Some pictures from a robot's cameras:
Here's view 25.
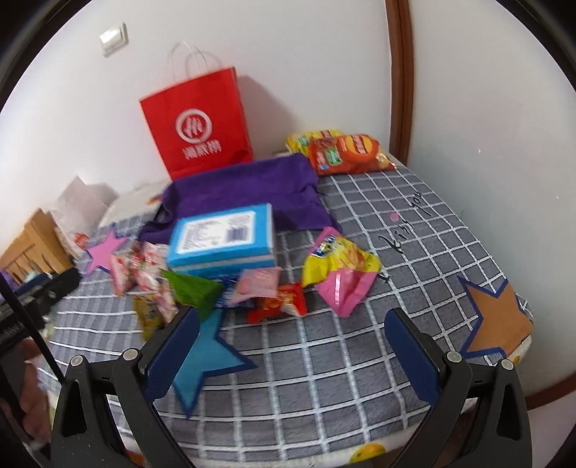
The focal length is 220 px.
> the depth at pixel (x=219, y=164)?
20 inches
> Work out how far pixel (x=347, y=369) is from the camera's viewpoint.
8 inches
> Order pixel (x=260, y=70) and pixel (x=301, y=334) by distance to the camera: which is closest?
Pixel (x=301, y=334)
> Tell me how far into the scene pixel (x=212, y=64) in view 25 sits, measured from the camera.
16 inches
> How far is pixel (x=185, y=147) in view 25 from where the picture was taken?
18 inches
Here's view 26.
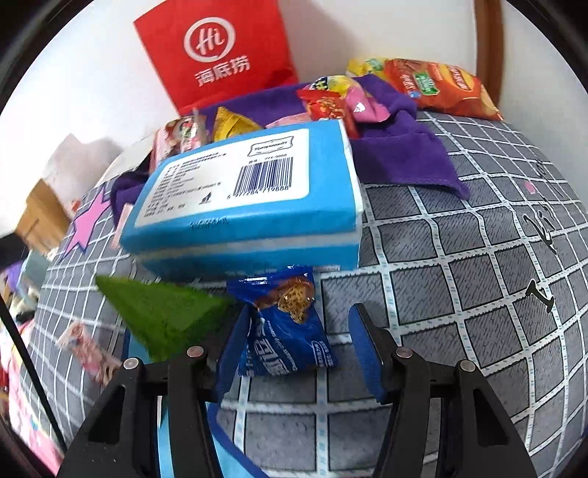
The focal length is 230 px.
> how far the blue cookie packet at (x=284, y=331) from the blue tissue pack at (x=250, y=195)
3 inches
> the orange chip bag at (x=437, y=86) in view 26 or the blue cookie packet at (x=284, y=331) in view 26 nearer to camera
The blue cookie packet
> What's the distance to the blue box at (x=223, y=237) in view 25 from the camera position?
11 inches
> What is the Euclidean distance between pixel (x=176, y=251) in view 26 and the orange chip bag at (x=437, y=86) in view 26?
14 inches
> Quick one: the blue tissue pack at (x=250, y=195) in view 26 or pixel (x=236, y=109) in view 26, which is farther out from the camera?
Pixel (x=236, y=109) in view 26
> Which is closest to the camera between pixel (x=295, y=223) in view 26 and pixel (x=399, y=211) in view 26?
Pixel (x=295, y=223) in view 26
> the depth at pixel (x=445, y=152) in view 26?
5 inches
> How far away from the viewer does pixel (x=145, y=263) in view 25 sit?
12 inches
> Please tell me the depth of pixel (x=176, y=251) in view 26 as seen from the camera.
5 inches
